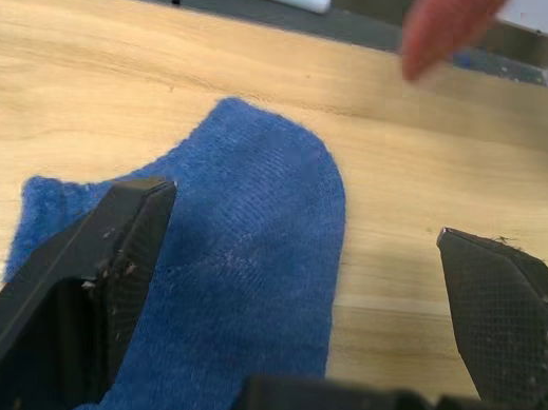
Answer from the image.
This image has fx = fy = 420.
<question>What distance is point 348,313 from the camera at? Answer in millimeters.</question>
<answer>123</answer>
<question>What's the depth to point 315,366? Answer in millimeters.</question>
<answer>110</answer>
<question>How far back from the lens is point 296,89? Answer in millimeters.</question>
<answer>161</answer>
<question>When you look at this photo, can you tell me which of the two, point 359,407 or point 133,88, is positioned farther away from the camera that took it?</question>
<answer>point 133,88</answer>
<question>Please give distance of point 359,407 from point 360,210. Answer in millimeters.</question>
<answer>95</answer>
<question>From point 296,89, how far is point 473,117? Answer in millimeters.</question>
<answer>78</answer>
<question>Of point 473,117 and point 360,210, which has the smaller depth?</question>
<answer>point 360,210</answer>
<question>Measure the straight-line distance from point 133,88 to point 348,313. Answer in millimeters.</question>
<answer>106</answer>
